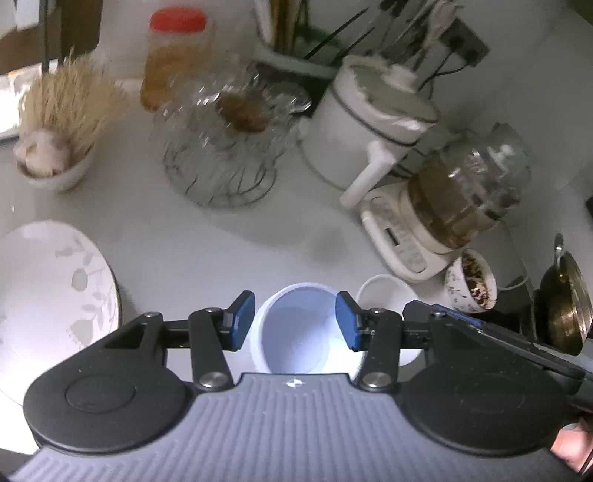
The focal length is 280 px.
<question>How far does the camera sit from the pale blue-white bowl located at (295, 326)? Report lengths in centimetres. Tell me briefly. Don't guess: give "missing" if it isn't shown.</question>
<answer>Around 29.6 cm.</answer>
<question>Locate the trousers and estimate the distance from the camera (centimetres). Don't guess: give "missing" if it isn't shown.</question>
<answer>missing</answer>
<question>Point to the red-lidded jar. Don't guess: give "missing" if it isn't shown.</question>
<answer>(174, 55)</answer>
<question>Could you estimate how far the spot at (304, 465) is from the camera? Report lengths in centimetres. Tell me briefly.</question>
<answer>Approximately 3.6 cm.</answer>
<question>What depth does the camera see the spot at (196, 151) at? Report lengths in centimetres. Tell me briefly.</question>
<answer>Estimated at 28.5 cm.</answer>
